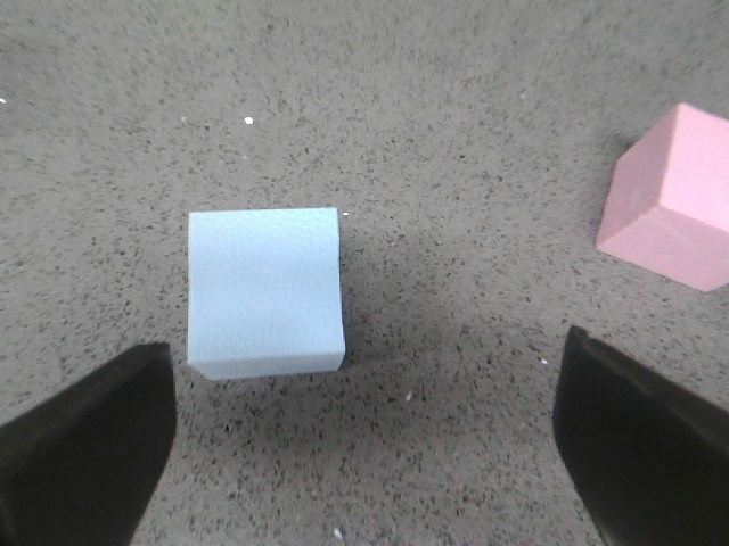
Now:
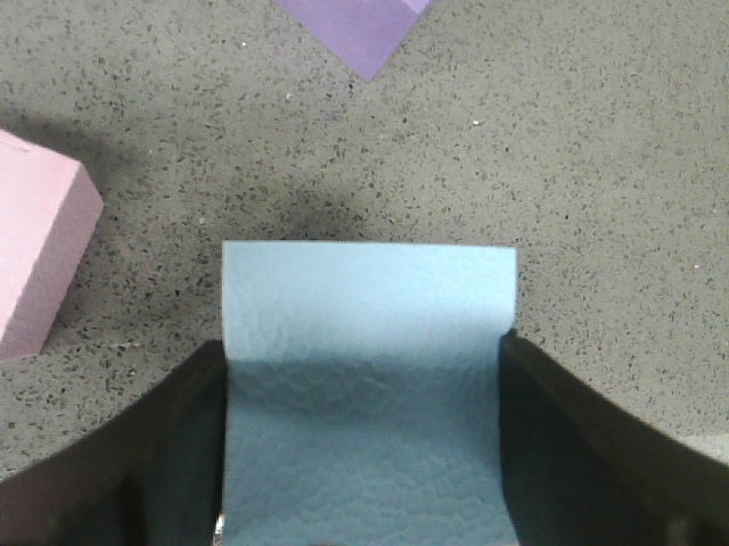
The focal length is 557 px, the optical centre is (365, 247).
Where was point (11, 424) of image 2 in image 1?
[698, 338]
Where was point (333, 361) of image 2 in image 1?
out of view
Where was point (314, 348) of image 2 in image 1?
out of view
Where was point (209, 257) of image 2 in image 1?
out of view
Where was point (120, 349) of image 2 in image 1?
out of view
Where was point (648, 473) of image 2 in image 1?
on the gripper
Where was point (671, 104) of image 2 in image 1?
out of view
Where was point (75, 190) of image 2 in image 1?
out of view
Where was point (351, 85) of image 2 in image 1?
out of view
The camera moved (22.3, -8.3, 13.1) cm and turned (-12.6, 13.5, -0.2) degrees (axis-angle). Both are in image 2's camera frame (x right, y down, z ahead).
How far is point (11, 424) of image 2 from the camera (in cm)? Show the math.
Match in image 1: (698, 338)
Lens distortion: small
Without the rotation = (698, 338) rotated by (12.6, -13.5, 0.2) degrees = (536, 212)
Shift in x = 536 − 11 = 525 px
Pixels from centre = 536 − 365 = 171 px
Depth = (focal length × move right − pixels from centre × move ahead) / shift = (557 × 22.3 − 171 × 13.1) / 525 = (12421.1 − 2240.1) / 525 = 10181 / 525 = 19.4 cm
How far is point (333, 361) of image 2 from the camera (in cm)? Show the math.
Match in image 1: out of view, so can't triangulate
Depth ≈ 10.9 cm
